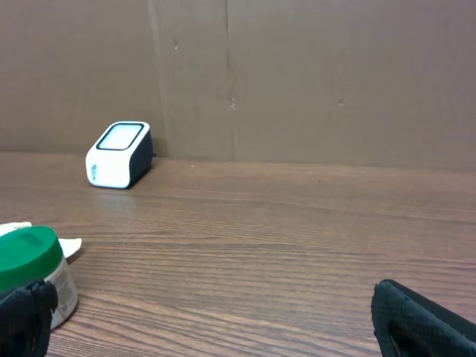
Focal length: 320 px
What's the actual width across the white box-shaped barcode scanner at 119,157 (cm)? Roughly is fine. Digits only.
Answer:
12
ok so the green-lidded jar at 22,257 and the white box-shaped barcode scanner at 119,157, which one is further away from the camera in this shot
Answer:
white box-shaped barcode scanner
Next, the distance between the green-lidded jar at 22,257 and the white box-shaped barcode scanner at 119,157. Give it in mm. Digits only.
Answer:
293
